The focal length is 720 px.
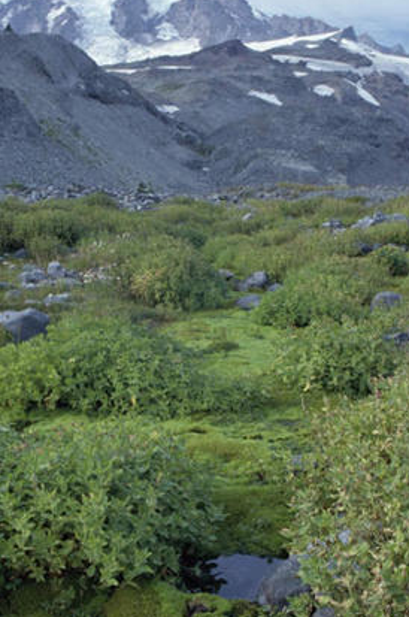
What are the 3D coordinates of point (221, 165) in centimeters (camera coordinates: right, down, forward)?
(160, -1385, 7405)

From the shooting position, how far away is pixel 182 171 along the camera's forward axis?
6465 cm

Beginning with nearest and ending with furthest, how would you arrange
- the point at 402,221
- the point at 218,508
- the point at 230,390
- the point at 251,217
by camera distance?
the point at 218,508, the point at 230,390, the point at 402,221, the point at 251,217

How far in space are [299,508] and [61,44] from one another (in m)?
73.3

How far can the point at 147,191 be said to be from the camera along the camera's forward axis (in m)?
44.5

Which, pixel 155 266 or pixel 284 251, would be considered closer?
pixel 155 266

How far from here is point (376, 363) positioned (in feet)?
28.9

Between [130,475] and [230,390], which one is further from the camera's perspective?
[230,390]

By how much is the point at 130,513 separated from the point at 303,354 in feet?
15.1

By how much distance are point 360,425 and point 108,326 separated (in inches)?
194

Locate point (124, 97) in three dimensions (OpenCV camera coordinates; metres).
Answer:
(-7.74, -19.80, 72.15)

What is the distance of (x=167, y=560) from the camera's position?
190 inches

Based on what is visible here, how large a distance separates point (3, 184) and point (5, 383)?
34883 mm

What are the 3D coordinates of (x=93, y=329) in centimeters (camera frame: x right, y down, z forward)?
(-150, 29, 972)

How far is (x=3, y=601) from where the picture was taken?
4492mm

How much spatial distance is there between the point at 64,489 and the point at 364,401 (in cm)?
351

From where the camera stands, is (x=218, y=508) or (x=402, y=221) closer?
(x=218, y=508)

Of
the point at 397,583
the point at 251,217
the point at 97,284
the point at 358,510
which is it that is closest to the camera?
the point at 397,583

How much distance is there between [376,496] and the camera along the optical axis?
4378mm

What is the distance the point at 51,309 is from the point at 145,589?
788cm

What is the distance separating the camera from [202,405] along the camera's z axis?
832cm

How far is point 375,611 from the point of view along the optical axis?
11.4ft

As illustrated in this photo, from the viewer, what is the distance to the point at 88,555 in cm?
451
